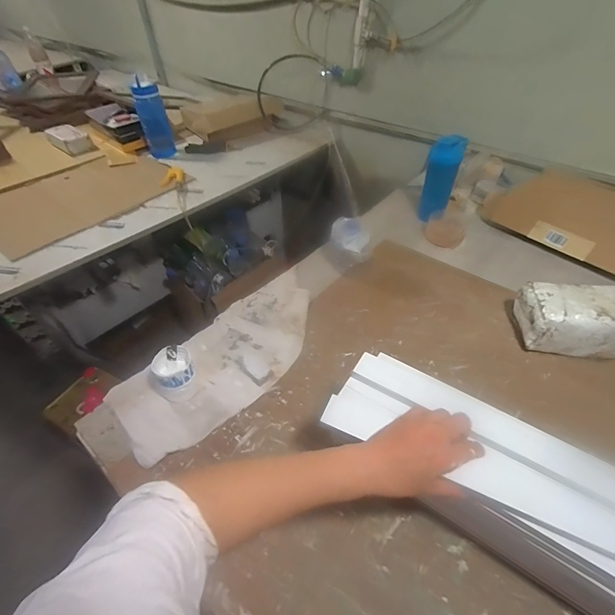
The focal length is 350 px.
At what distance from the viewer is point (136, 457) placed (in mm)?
558

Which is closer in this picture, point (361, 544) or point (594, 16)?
point (361, 544)

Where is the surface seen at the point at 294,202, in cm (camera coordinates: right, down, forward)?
(-7.2, -57.2, 191.1)

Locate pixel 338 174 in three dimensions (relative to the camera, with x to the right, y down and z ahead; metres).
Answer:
(0.135, -0.581, 1.535)

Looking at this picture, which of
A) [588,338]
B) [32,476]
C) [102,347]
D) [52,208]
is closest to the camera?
[588,338]

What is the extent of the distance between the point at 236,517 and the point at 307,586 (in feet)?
0.662

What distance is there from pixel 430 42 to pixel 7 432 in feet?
7.872

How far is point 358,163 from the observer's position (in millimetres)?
1597

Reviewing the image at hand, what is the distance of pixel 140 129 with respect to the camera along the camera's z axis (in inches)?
58.33

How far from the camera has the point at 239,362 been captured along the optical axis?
0.684 meters

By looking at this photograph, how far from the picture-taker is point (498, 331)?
0.740 m

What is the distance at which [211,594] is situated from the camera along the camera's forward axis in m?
0.443

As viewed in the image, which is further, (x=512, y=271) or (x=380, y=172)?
(x=380, y=172)

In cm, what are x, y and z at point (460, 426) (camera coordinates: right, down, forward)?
(16.8, 13.1, 38.6)

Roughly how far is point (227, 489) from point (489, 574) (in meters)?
0.371

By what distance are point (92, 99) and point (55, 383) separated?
1.457m

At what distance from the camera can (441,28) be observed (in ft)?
3.673

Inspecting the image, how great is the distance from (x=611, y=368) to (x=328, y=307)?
0.567 meters

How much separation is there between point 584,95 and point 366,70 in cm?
70.8

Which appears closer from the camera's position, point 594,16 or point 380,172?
point 594,16

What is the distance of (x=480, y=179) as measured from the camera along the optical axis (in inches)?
46.80

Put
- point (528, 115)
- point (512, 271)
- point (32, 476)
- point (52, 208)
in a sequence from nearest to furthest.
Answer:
point (512, 271) → point (528, 115) → point (52, 208) → point (32, 476)

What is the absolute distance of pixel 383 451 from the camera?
373mm
